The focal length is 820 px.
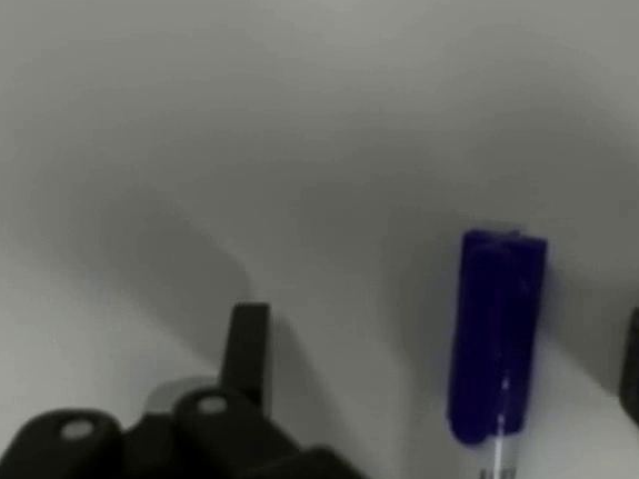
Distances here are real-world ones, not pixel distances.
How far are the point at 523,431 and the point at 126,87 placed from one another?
10.8cm

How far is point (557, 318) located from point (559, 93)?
45mm

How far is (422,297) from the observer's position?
167 mm

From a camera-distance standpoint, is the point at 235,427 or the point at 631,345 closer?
the point at 235,427

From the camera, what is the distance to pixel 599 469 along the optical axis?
0.174m

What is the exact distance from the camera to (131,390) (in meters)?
0.173

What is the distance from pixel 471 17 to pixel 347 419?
85 millimetres

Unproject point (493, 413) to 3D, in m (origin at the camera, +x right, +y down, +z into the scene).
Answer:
(0.033, 0.033, 0.156)

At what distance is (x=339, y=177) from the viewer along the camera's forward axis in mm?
162

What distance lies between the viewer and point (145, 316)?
0.170m

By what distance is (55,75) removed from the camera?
0.523 ft

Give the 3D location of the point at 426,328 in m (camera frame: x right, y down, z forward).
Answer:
(0.022, 0.018, 0.168)

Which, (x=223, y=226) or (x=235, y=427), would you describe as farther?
(x=223, y=226)

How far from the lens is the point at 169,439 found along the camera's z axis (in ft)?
0.389

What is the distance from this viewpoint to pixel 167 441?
0.389ft

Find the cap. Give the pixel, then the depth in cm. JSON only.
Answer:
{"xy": [496, 332], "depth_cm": 15.2}
